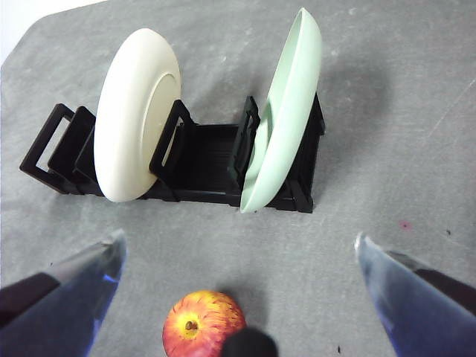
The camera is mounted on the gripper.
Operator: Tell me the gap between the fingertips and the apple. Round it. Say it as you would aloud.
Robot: eighteen centimetres
